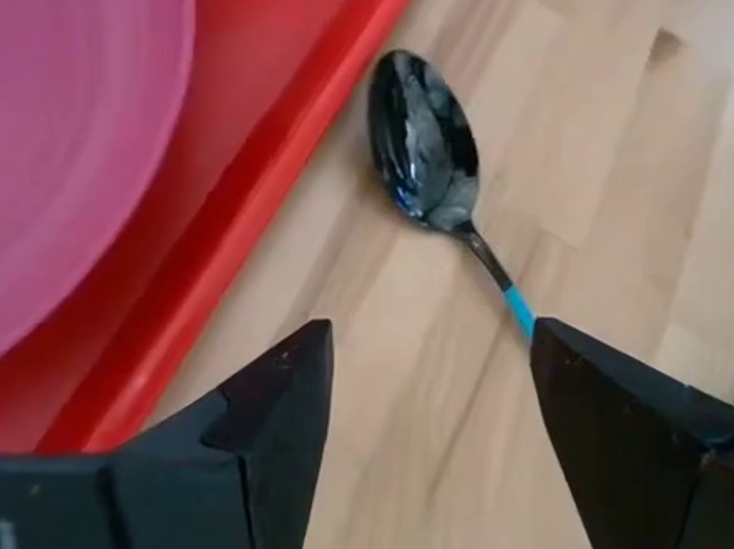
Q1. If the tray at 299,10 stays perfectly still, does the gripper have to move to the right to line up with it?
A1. no

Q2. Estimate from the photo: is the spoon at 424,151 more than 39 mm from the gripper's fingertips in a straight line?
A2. yes

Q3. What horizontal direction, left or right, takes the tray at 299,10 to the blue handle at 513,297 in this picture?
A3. right

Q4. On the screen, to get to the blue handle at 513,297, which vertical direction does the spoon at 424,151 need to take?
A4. down

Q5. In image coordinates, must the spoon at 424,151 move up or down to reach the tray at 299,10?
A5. up

